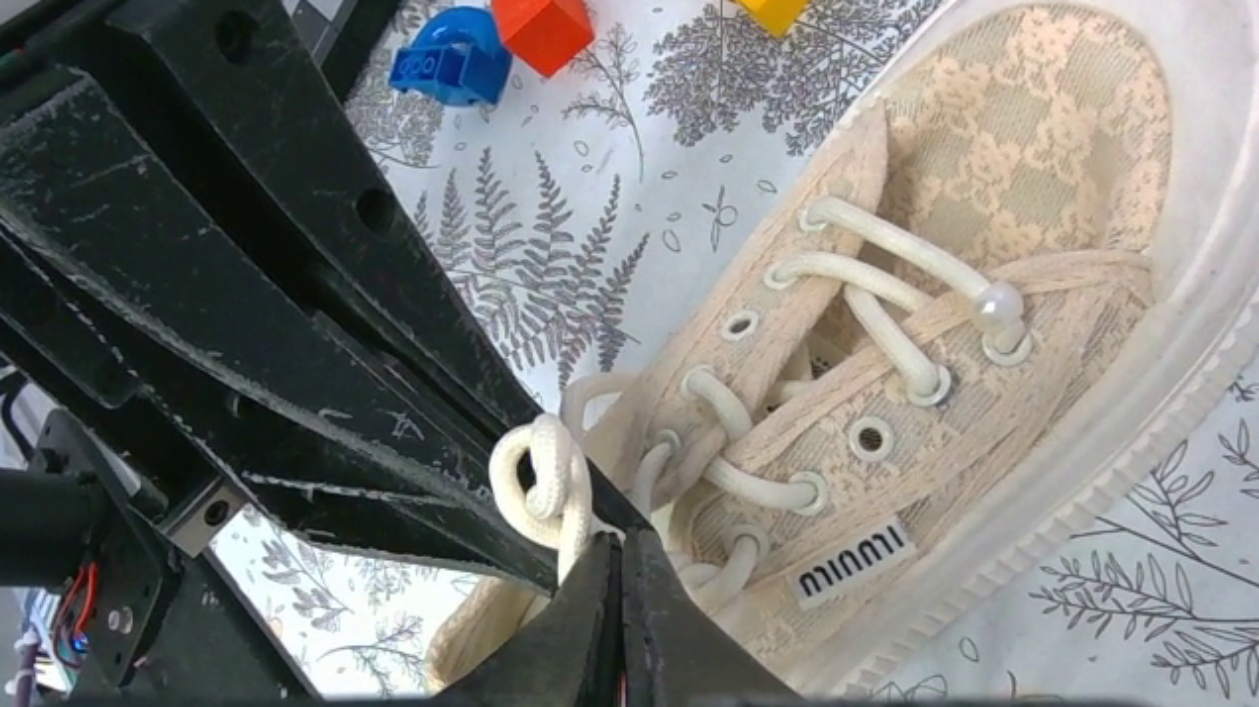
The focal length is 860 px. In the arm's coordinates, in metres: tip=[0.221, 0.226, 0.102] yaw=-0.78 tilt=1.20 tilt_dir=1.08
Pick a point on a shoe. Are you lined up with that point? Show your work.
Shoe: at (978, 325)
Where the gripper would land if it went straight down: (718, 561)
Gap right in the image ≈ 0.052 m
Gap up in the image ≈ 0.041 m
Image right, in the arm's axes = (cos(yaw), sin(yaw)) = (cos(-0.78), sin(-0.78)) = (0.711, -0.703)
Image up, in the arm's axes = (-sin(yaw), cos(yaw)) = (0.703, 0.711)
Move = gap right · image right + gap up · image up = 0.052 · (0.711, -0.703) + 0.041 · (0.703, 0.711) = (0.066, -0.007) m
Target = tip + move = (0.221, 0.226) + (0.066, -0.007) = (0.287, 0.219) m
Length of the move = √(0.066² + (-0.007)²) = 0.066 m
Lined up (within 0.02 m)? 0.066 ≥ 0.02, so no
